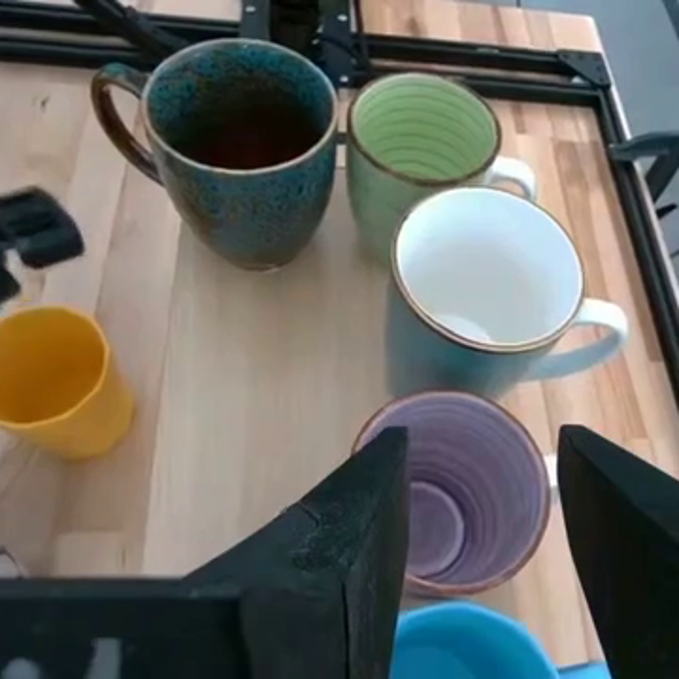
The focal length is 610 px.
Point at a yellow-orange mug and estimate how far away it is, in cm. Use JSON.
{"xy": [49, 395], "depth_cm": 46.7}
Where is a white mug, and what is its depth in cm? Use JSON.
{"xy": [485, 298], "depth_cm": 28.1}
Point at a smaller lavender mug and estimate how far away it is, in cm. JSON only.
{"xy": [478, 468], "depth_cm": 28.6}
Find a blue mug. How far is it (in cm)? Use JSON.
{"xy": [461, 642], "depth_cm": 24.6}
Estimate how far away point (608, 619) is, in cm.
8.3
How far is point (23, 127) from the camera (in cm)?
60.1
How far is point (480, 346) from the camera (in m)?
0.269
